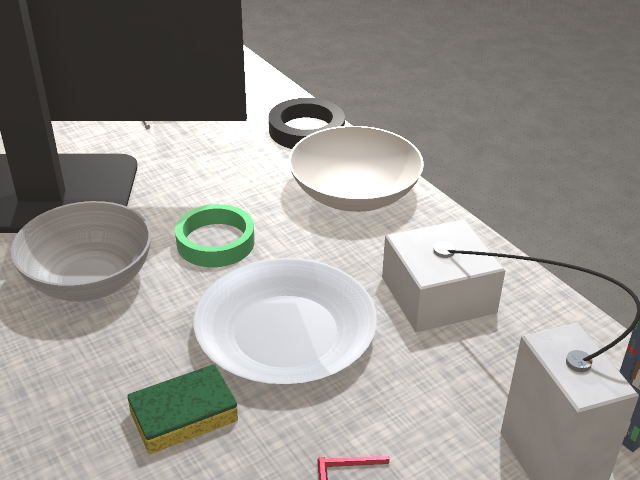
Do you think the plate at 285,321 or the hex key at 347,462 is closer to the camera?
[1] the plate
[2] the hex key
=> [2] the hex key
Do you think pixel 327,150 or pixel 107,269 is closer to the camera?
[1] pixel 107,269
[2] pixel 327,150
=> [1] pixel 107,269
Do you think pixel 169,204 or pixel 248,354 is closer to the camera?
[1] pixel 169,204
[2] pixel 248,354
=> [2] pixel 248,354
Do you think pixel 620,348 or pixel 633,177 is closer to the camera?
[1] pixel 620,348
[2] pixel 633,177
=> [1] pixel 620,348
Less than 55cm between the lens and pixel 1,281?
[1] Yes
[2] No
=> [2] No
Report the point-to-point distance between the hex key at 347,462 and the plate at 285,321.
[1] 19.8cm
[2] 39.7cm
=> [1] 19.8cm
